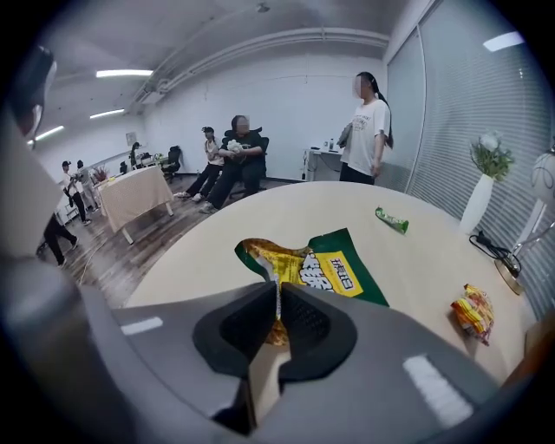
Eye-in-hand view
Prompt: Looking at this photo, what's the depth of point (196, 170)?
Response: ~325.9 centimeters

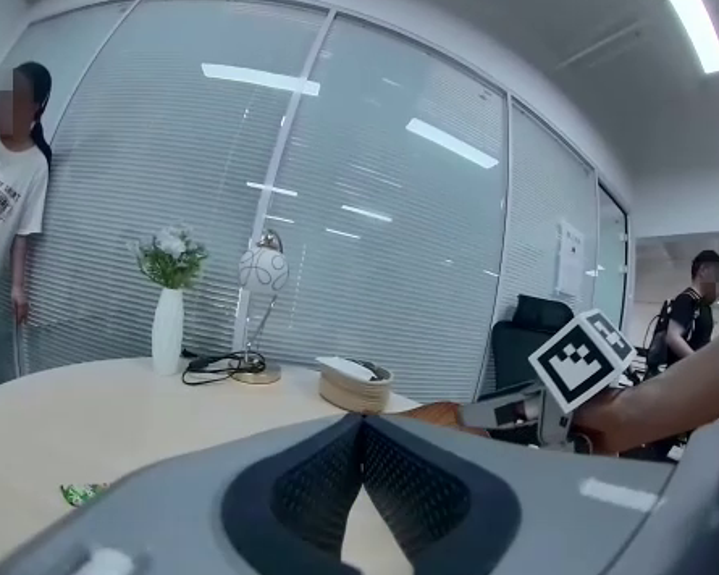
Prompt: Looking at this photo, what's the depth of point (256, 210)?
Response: ~80.0 centimeters

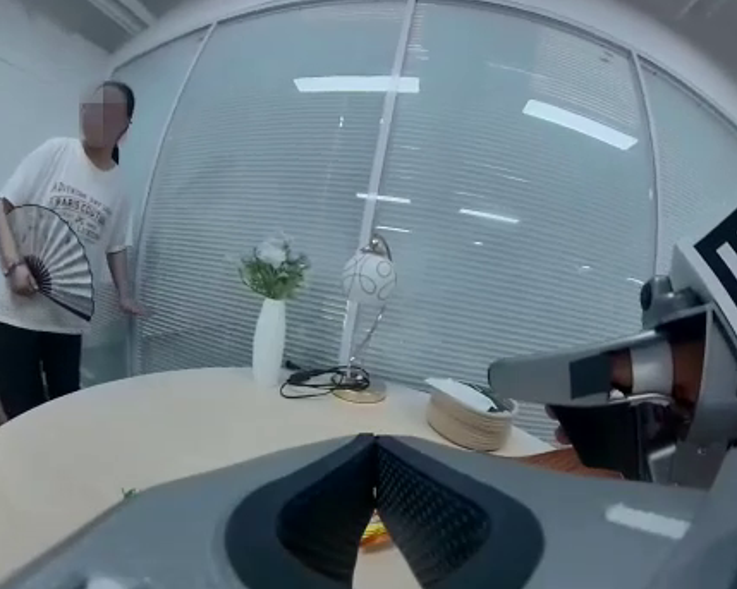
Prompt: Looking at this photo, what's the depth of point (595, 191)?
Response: ~71.2 centimeters

